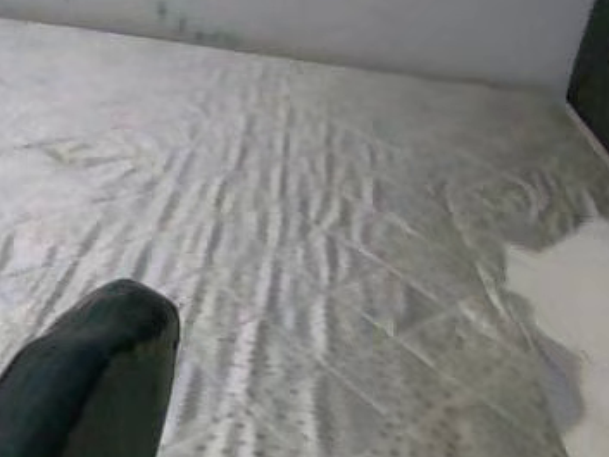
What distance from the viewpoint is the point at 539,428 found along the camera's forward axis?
642mm

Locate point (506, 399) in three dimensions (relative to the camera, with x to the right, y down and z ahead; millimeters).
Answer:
(199, 168, 672)

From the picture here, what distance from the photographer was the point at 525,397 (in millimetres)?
677

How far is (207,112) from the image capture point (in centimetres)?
117.6

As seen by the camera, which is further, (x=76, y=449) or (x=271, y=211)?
(x=271, y=211)

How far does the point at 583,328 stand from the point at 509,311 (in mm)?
177

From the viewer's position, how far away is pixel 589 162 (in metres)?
1.185

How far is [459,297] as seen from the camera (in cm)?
80.9

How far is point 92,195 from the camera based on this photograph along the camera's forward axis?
2.969 ft

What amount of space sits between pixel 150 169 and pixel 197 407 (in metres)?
0.454

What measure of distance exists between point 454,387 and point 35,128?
719mm

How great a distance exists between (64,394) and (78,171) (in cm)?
93.6

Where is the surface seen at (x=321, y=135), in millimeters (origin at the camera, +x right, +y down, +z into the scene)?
(29, -150, 1158)

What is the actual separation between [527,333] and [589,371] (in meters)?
0.168

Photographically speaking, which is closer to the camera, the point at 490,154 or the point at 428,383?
the point at 428,383

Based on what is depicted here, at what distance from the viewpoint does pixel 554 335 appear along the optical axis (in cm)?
64.9

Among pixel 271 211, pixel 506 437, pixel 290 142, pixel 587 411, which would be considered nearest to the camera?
pixel 587 411

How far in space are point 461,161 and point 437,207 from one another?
0.180 m

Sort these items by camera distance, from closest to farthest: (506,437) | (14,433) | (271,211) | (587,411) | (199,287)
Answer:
(14,433) → (587,411) → (506,437) → (199,287) → (271,211)

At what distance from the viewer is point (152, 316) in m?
0.090

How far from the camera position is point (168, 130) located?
3.603 feet

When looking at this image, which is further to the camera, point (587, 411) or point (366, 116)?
point (366, 116)

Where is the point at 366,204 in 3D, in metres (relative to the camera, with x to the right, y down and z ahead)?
(0.086, -0.032, 0.974)
